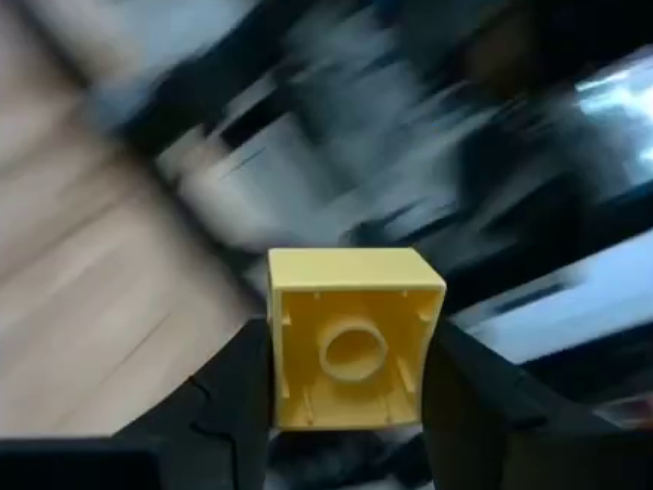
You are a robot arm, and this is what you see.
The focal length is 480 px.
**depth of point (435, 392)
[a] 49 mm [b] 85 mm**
[b]

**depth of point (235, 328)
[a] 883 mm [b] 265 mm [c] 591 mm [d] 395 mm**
[c]

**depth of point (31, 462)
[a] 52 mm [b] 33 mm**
[b]

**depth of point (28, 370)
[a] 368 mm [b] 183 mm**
[a]

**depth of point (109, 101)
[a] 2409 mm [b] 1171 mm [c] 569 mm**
[c]

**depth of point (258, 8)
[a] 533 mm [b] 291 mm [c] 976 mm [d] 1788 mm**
[a]

